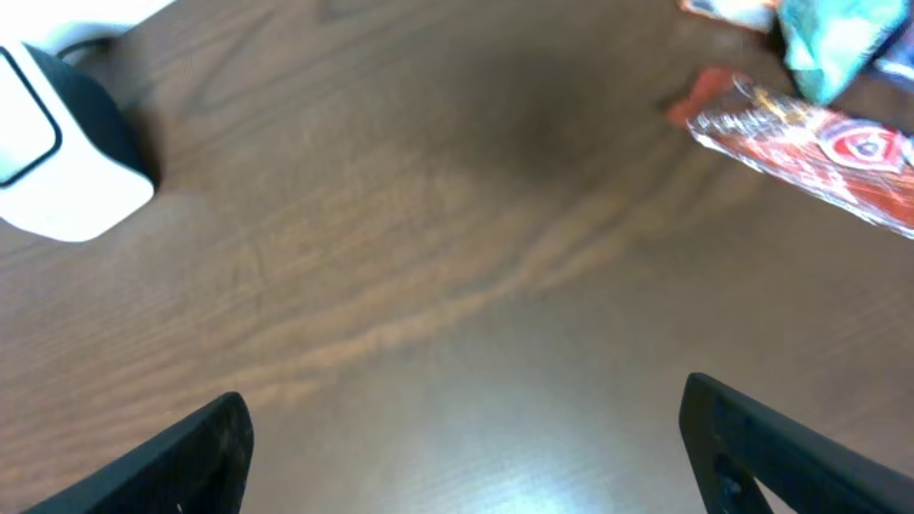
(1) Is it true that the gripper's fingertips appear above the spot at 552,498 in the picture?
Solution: yes
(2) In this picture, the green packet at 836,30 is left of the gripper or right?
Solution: right
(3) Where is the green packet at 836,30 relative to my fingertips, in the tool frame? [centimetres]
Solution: 18.4 centimetres right, 7.8 centimetres up, 17.6 centimetres forward
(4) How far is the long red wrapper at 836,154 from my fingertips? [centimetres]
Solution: 25.6 centimetres
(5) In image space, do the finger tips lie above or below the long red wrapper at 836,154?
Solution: below
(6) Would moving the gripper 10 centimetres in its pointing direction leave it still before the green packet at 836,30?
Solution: yes
